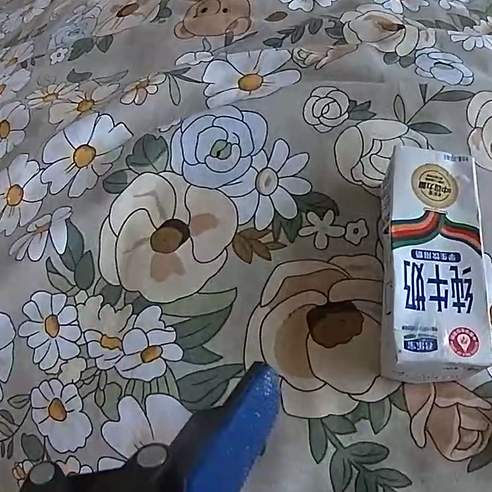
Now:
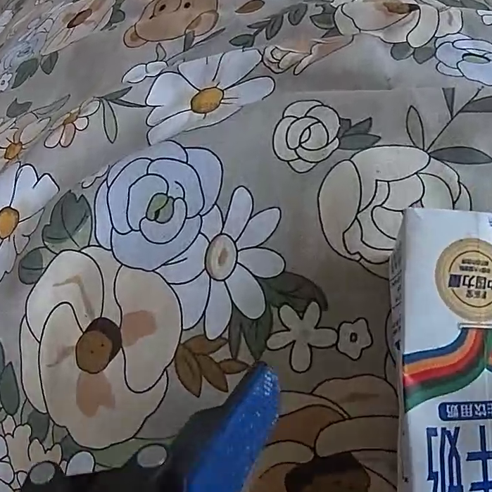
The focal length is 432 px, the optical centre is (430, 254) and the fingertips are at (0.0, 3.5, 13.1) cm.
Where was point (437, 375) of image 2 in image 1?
[410, 233]
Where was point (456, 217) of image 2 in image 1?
[423, 152]
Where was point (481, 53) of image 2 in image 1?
[448, 62]
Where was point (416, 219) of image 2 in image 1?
[398, 152]
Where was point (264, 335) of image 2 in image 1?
[296, 228]
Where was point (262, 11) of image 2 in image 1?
[286, 21]
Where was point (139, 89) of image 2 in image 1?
[196, 69]
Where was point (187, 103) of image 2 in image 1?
[235, 83]
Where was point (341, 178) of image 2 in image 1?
[349, 136]
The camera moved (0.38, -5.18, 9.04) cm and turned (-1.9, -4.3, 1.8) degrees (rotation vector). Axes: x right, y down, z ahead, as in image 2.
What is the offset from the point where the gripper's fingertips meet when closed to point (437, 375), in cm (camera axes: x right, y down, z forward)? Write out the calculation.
Match in image 1: (410, 233)
Lens distortion: small
With the camera's turn undone = (410, 233) rotated by (1.9, 4.3, -1.8) degrees = (442, 219)
Disparity in y = 219 − 375 = -156 px
Pixels from centre = 219 − 254 = -35 px
Depth = (focal length × move down − pixels from centre × move ahead) ÷ disparity = (432 × (-5.18) − (-35) × 9.04) ÷ (-156) = (-2237.76 − (-316.4)) ÷ (-156) = -1921.36 ÷ (-156) = 12.3 cm
Right of the camera = (x − centre x) × depth ÷ focal length = (437 − 430) × 12.3 ÷ 432 = 0.2 cm
Down from the camera = (y − centre y) × depth ÷ focal length = (375 − 254) × 12.3 ÷ 432 = 3.4 cm
Offset = (right, down, depth) − fingertips = (0.2, 3.4, 12.3) − (0.0, 3.5, 13.1) = (0.2, -0.1, -0.8) cm
If I closed now, would that point be between the fingertips? yes
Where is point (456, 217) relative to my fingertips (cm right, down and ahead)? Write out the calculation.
Match in image 1: (423, 152)
Lens distortion: small
With the camera's turn undone = (423, 152) rotated by (1.9, 4.3, -1.8) degrees = (452, 136)
Disparity in y = 136 − 217 = -81 px
Pixels from centre = 136 − 254 = -118 px
Depth = (focal length × move down − pixels from centre × move ahead) ÷ disparity = (432 × (-5.18) − (-118) × 9.04) ÷ (-81) = (-2237.76 − (-1066.72)) ÷ (-81) = -1171.04 ÷ (-81) = 14.5 cm
Right of the camera = (x − centre x) × depth ÷ focal length = (456 − 430) × 14.5 ÷ 432 = 0.9 cm
Down from the camera = (y − centre y) × depth ÷ focal length = (217 − 254) × 14.5 ÷ 432 = -1.2 cm
Offset = (right, down, depth) − fingertips = (0.9, -1.2, 14.5) − (0.0, 3.5, 13.1) = (0.9, -4.7, 1.4) cm
If I closed now, would that point be between the fingertips? no
